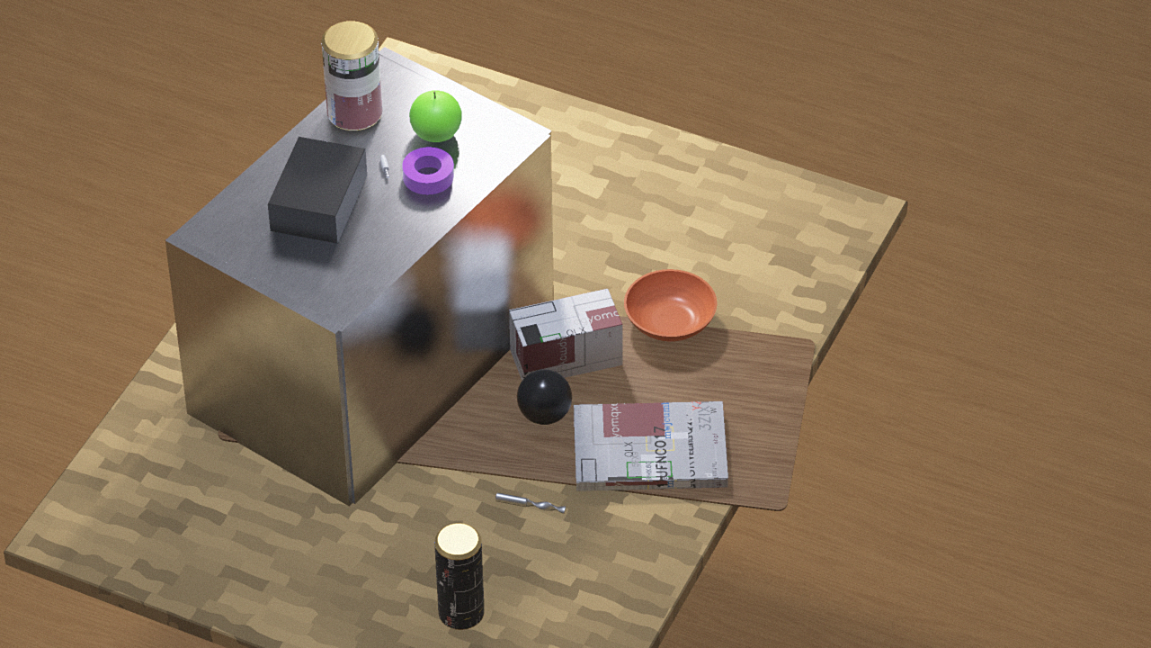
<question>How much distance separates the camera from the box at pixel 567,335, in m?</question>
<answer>4.40</answer>
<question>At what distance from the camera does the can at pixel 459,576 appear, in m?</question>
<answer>4.11</answer>
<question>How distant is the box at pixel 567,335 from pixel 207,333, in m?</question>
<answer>0.44</answer>
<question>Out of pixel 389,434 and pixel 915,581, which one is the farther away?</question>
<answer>pixel 915,581</answer>
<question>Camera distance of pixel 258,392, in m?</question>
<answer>4.28</answer>
